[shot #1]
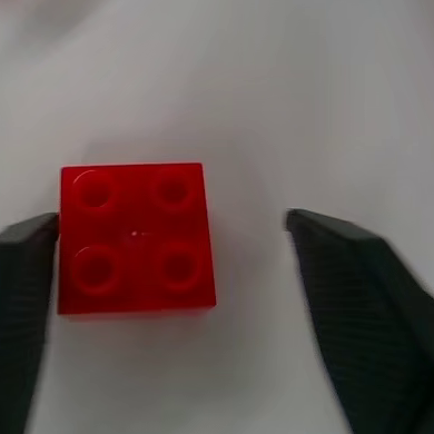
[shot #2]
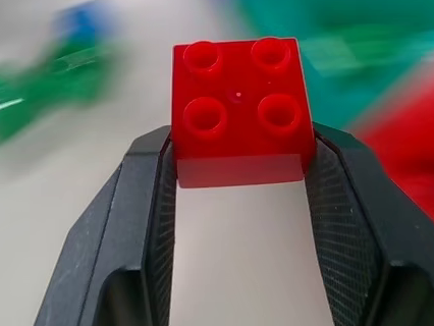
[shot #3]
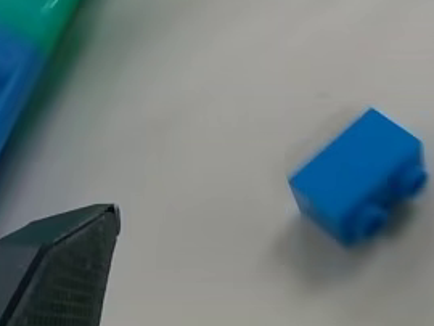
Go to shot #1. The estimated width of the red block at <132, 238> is three centimetres.
